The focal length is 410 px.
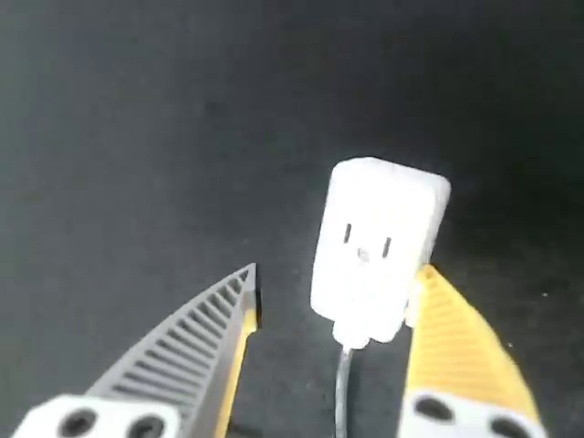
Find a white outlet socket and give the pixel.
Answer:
(374, 242)

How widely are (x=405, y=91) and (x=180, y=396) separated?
0.333ft

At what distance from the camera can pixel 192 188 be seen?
176 mm

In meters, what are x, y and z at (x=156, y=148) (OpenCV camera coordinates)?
(-0.055, -0.028, 0.181)

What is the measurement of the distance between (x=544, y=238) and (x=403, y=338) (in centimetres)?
5.4

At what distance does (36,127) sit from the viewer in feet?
0.729

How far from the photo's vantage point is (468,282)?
0.417 feet

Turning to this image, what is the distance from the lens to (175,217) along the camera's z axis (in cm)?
18.4

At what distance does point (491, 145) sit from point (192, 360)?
0.096 metres

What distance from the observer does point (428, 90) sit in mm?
121

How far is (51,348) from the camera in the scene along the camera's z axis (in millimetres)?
266

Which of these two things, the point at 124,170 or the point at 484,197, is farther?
the point at 124,170

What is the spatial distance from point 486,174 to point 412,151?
2.2 cm

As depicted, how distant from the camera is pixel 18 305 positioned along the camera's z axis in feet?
0.897

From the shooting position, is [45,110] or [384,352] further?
[45,110]

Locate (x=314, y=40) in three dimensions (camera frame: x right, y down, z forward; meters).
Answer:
(0.011, -0.056, 0.136)

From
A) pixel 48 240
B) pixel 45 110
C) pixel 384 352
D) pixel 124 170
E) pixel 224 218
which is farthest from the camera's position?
pixel 48 240

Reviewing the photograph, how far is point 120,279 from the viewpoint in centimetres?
21.4
